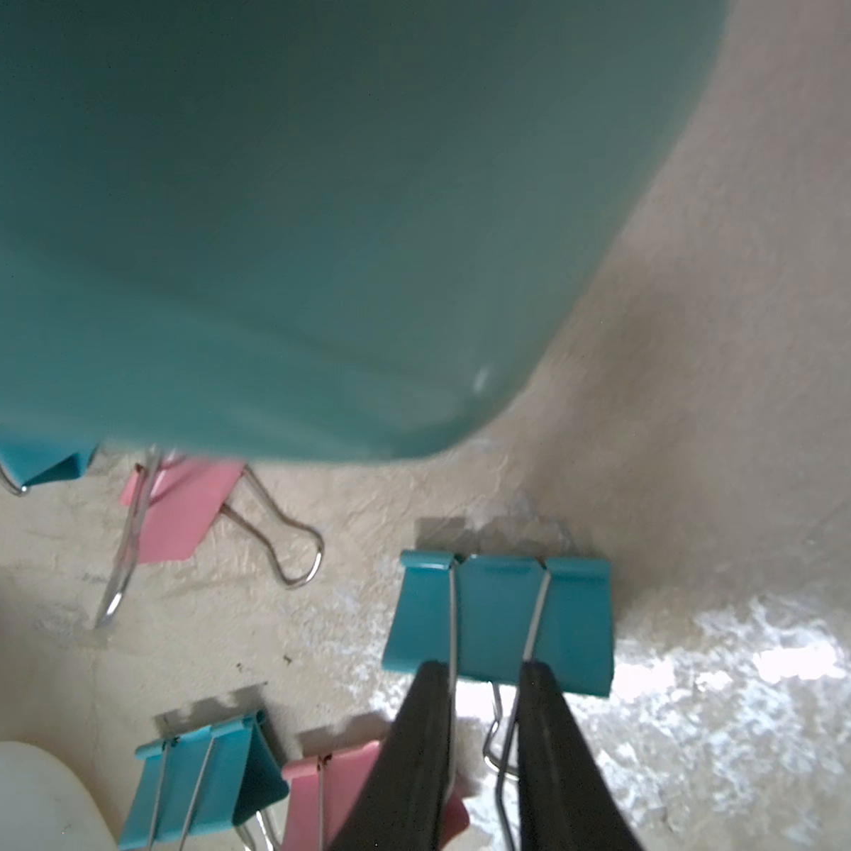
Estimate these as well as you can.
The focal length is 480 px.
**Question:** Quick one: in the hand's frame, is the teal clip near <501, 619> up or down from the tool line, and how far (inches)? Tell me briefly.
**Answer:** Around 0.1 inches up, I think.

**Question:** How much more forward travel do the fingers need to be level with the teal clip near <501, 619> (inches)? Tell me briefly.
**Answer:** 0.6 inches along the approach axis.

